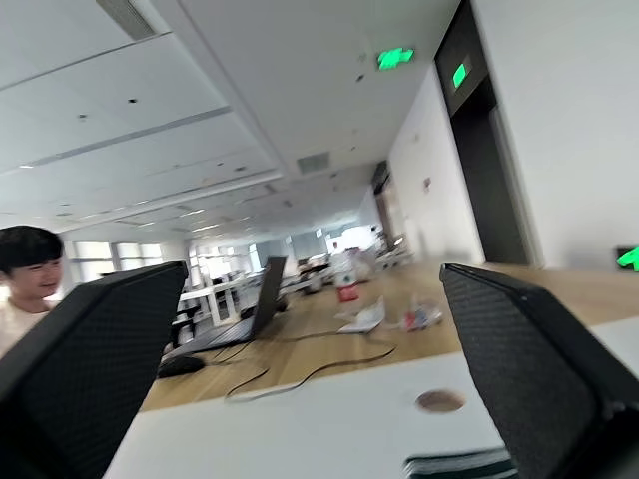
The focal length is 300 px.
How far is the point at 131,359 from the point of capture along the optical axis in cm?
6.7

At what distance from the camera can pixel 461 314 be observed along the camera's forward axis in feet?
0.27

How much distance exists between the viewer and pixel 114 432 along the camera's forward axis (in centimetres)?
6.3

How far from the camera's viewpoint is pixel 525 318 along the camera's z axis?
0.184 ft

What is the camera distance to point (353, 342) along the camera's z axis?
591mm

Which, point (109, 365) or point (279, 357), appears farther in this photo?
point (279, 357)

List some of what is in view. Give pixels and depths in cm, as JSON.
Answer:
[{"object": "shirt", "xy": [455, 463], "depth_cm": 23.7}]

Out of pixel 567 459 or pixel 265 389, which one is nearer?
pixel 567 459

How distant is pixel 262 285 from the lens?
901 mm

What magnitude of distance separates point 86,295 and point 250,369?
56.8cm

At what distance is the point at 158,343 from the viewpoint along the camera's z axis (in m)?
0.08

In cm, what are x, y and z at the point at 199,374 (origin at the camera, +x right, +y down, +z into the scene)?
(-25.1, 24.7, 62.9)

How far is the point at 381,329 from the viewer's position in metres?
0.63

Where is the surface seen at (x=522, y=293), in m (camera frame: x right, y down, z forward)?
(0.040, 0.008, 0.060)

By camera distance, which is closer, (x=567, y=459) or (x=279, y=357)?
(x=567, y=459)

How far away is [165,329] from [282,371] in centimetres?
48.9

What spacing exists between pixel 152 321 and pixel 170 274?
0.044 feet
